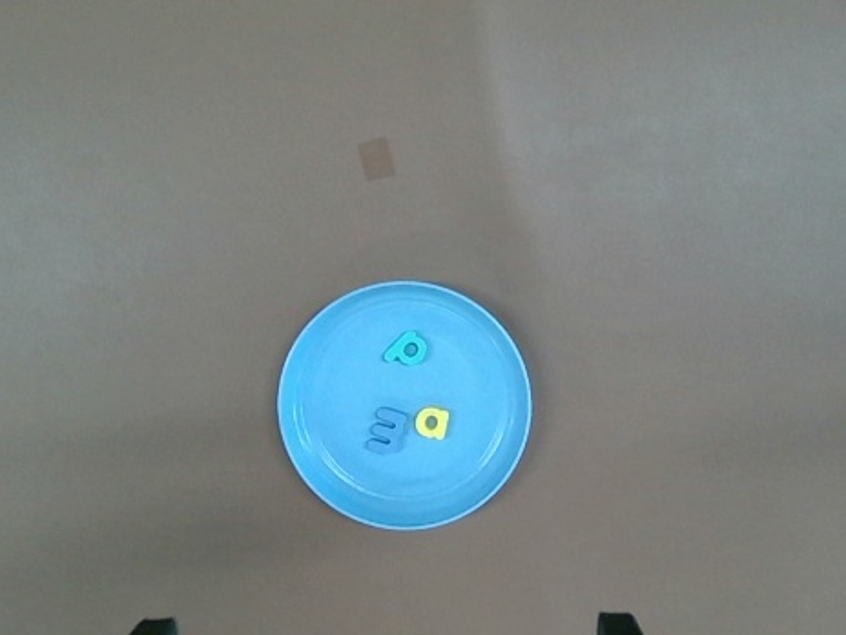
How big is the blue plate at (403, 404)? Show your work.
Actual span: about 19.7 cm
Edge pixels: (278, 405), (529, 405)
Apparent span = 529 - 278 = 251 px
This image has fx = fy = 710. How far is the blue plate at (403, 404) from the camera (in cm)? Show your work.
Depth = focal length * actual span / apparent span = 710 * 19.7 / 251 = 55.7 cm
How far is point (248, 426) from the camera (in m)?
0.578
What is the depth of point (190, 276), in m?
0.561
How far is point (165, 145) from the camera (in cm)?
54.7
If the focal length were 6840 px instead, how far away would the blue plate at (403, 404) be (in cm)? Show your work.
Depth = focal length * actual span / apparent span = 6840 * 19.7 / 251 = 536.8 cm
